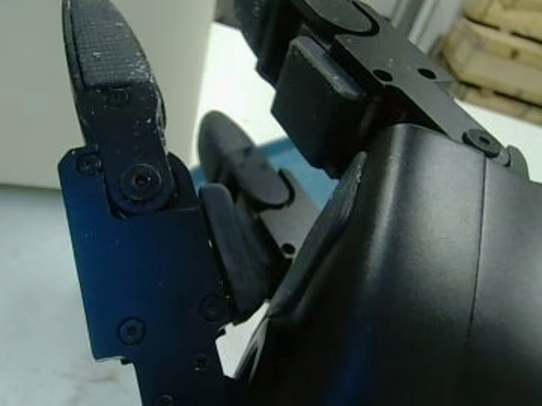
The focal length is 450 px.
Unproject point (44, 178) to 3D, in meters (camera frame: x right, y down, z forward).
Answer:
(-0.107, -0.012, 0.209)

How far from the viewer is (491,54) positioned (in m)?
2.666

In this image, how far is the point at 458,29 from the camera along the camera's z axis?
311.4 cm

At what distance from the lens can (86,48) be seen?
94 mm

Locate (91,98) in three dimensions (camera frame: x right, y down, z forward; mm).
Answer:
(-37, -21, 92)

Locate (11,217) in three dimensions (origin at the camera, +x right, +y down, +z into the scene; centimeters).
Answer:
(-12.2, 0.7, 20.6)

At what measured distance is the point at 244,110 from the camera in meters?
0.403

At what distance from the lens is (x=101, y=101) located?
3.62 inches

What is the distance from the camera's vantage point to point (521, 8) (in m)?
2.862

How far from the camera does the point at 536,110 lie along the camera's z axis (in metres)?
2.778

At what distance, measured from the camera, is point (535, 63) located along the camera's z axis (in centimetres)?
264.8

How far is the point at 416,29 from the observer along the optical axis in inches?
134.09
